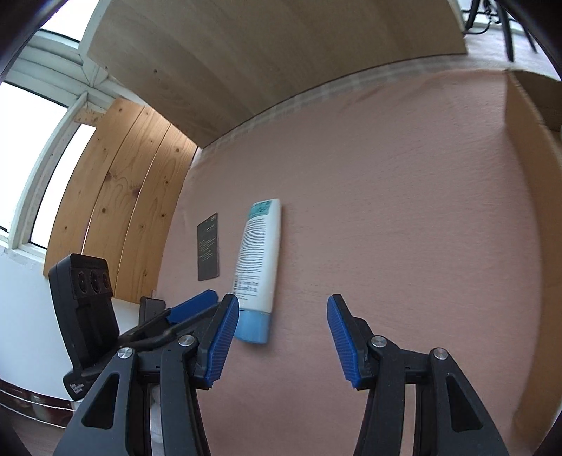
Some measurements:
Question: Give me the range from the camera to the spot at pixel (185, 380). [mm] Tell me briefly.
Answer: From where the picture was taken, the spot at pixel (185, 380) is about 56 mm away.

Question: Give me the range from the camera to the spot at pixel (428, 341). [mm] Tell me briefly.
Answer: From where the picture was taken, the spot at pixel (428, 341) is about 110 mm away.

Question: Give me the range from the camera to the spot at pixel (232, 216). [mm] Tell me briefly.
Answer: From where the picture was taken, the spot at pixel (232, 216) is about 282 mm away.

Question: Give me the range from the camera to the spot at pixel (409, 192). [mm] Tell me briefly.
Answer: From where the picture was taken, the spot at pixel (409, 192) is about 148 mm away.

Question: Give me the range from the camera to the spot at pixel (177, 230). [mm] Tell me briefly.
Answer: From where the picture was taken, the spot at pixel (177, 230) is about 387 mm away.

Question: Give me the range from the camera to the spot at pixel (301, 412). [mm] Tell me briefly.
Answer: From where the picture was taken, the spot at pixel (301, 412) is about 146 mm away.

